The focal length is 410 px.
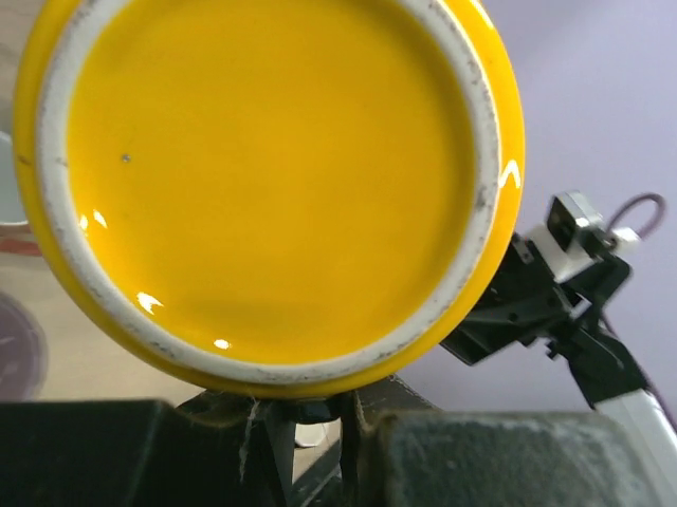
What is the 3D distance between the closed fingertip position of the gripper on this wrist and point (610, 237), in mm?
309

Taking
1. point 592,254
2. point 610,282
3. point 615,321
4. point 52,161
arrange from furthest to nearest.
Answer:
point 615,321 → point 610,282 → point 592,254 → point 52,161

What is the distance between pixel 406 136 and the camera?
73mm

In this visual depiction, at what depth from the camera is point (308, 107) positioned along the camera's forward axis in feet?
0.24

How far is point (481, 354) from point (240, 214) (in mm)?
335

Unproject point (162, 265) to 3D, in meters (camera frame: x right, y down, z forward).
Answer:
(-0.034, 0.002, 0.076)

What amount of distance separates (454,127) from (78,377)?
1.252ft

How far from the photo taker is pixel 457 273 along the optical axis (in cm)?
7.4

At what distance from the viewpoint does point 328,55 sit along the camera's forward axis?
0.234 feet

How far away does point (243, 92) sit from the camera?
7.3 centimetres

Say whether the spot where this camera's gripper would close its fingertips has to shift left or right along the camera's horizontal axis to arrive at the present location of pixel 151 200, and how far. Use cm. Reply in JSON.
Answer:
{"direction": "left", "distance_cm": 2.7}

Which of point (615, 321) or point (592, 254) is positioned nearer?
point (592, 254)

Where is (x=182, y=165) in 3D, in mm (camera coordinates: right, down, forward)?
(-29, -17, 74)

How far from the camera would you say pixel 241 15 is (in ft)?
0.23

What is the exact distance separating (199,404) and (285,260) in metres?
0.03

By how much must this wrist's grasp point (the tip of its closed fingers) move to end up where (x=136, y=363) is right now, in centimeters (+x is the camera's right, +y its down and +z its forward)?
(-19.0, 7.7, 24.3)

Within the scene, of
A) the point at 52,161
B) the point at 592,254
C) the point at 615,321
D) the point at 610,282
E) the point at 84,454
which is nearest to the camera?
the point at 84,454

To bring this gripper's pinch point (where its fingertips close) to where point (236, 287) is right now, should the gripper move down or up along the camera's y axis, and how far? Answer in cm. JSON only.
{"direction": "up", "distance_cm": 1.9}

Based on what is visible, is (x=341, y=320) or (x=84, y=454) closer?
(x=84, y=454)

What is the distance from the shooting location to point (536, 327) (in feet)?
1.13

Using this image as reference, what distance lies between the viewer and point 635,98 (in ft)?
2.10

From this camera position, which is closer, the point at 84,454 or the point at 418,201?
the point at 84,454

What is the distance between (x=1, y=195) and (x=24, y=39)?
0.24 m

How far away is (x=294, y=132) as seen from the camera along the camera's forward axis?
0.07m

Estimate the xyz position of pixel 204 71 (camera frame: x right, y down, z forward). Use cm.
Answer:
(-2.4, -3.3, 7.1)

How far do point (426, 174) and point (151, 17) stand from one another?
53mm
